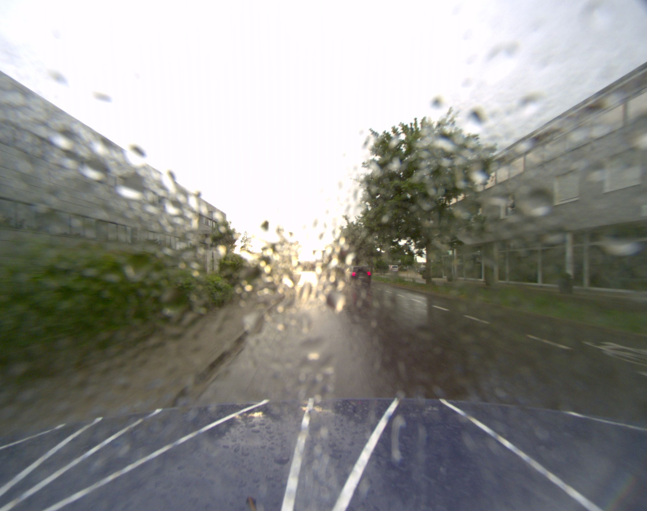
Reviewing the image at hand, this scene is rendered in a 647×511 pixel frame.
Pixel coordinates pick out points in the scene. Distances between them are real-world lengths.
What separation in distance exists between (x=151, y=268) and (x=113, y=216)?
19.6m

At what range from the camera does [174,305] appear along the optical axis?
5.94 meters

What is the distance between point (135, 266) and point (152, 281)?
0.51 m

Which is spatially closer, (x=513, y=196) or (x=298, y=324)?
(x=298, y=324)

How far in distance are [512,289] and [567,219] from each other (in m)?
5.15

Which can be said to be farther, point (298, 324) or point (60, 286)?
point (298, 324)

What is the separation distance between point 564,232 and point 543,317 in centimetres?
889

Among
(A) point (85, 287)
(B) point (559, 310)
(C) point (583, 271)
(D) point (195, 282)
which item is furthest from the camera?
(C) point (583, 271)

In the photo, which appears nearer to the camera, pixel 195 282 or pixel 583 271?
pixel 195 282

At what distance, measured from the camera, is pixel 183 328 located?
21.5 ft

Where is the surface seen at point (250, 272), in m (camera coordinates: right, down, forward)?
(-4.22, 0.98, 14.38)

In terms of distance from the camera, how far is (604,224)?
462 inches

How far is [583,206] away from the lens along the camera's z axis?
41.5ft

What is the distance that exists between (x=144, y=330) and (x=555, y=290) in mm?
19590

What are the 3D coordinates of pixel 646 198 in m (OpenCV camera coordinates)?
(12.11, -2.09, 10.34)

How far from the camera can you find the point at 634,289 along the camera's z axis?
1203 cm

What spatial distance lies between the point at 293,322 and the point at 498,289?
15.7 meters

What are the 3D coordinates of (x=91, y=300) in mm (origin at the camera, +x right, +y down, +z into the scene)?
(-3731, 732, 3868)

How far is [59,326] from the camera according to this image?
3350mm

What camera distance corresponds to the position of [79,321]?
3.70m

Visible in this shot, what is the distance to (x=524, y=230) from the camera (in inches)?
626

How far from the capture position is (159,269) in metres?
4.91

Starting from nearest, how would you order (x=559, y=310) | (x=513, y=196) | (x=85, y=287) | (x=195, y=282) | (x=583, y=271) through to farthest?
1. (x=85, y=287)
2. (x=195, y=282)
3. (x=559, y=310)
4. (x=583, y=271)
5. (x=513, y=196)
